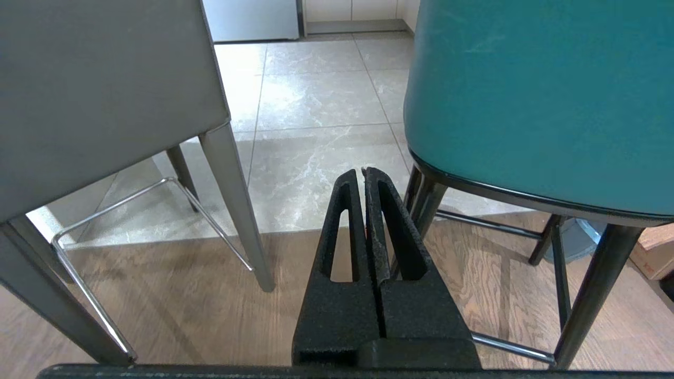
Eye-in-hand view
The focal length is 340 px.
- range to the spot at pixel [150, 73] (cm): 44.1
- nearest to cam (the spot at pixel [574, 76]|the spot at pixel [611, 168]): spot at pixel [574, 76]
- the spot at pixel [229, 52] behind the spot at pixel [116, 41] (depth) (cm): 174.1
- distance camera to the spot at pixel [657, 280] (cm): 92.5
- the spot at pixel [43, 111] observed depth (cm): 38.0
